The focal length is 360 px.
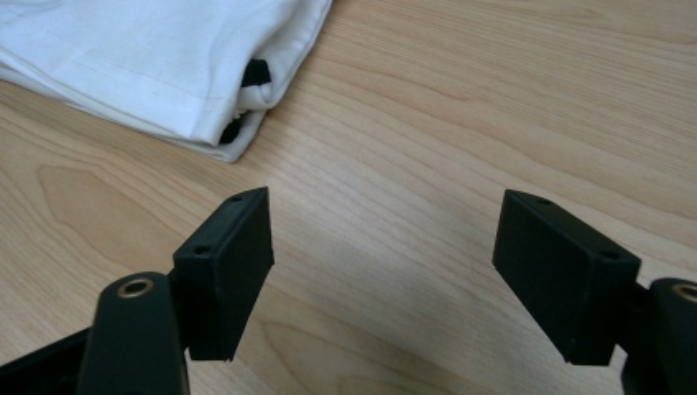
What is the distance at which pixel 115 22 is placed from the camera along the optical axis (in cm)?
17.2

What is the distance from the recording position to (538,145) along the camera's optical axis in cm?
15.1

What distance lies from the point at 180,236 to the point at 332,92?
0.094 metres

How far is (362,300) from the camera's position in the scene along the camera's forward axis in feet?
0.398

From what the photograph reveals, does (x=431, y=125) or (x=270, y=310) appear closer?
(x=270, y=310)

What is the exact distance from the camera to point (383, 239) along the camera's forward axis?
0.435 ft

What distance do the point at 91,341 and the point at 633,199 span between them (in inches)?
6.72

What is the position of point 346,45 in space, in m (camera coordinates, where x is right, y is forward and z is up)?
(-0.001, 0.190, 0.081)

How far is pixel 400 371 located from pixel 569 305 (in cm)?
5.8

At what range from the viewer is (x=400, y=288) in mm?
123

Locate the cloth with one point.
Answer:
(156,58)

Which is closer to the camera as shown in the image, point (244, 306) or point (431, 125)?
point (244, 306)

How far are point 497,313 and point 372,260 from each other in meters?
0.045

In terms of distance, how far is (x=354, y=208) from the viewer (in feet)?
0.458

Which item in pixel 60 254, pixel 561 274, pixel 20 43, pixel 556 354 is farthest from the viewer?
pixel 20 43

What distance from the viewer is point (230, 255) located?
7.1cm

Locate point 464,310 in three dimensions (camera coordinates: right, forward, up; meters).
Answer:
(0.039, 0.118, -0.038)

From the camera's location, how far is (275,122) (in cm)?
16.4
